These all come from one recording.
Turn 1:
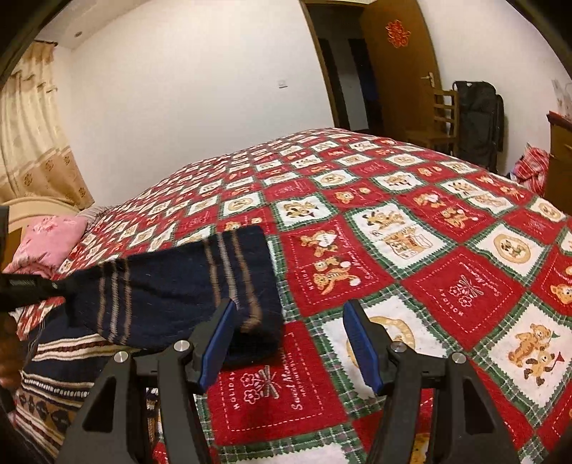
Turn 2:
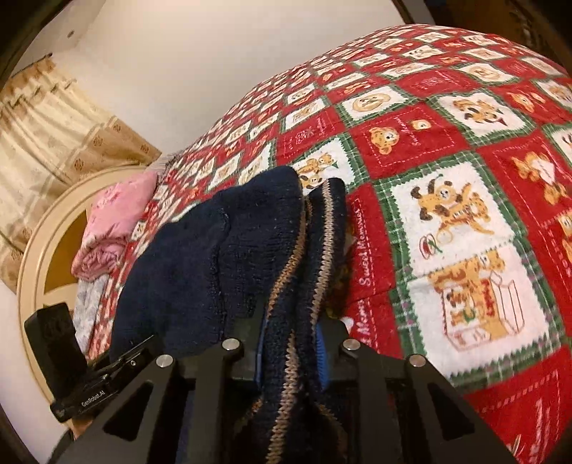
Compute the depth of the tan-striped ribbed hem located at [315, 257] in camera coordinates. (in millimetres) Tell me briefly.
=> The camera is 109 mm from the tan-striped ribbed hem located at [315, 257].
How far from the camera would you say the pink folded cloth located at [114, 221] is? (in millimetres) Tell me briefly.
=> It's roughly 697 mm from the lens.
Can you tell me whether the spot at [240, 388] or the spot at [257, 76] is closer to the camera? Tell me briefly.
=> Closer: the spot at [240, 388]
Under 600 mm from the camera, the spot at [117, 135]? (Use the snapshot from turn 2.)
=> nope
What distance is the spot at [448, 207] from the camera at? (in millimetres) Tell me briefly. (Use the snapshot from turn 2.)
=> About 110 mm from the camera.
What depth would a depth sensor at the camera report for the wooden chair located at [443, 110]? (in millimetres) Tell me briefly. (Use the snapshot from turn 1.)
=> Estimated at 1340 mm.
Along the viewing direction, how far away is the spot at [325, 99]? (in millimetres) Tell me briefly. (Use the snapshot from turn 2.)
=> 297 mm.
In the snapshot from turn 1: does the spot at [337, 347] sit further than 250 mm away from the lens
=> nope
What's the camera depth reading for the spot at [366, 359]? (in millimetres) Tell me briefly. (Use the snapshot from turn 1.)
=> The camera is 74 mm from the spot at [366, 359].
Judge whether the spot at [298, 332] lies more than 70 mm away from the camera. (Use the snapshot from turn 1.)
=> yep
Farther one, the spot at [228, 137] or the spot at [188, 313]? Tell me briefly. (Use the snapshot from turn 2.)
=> The spot at [228, 137] is the more distant one.
